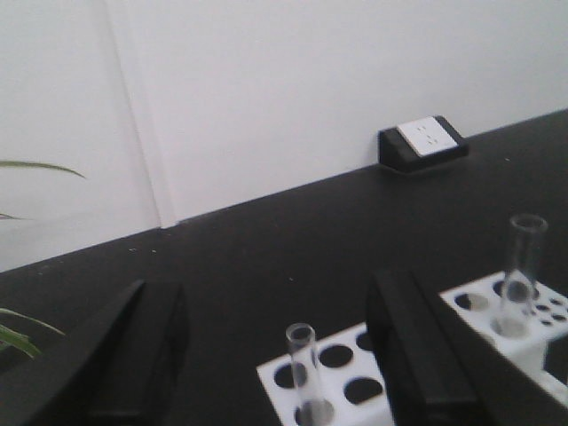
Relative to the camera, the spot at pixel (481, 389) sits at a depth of 7 cm.
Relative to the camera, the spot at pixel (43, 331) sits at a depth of 53 cm.
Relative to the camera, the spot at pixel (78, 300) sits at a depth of 58 cm.
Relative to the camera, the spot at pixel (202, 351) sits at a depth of 45 cm.
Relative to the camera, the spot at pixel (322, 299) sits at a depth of 51 cm.
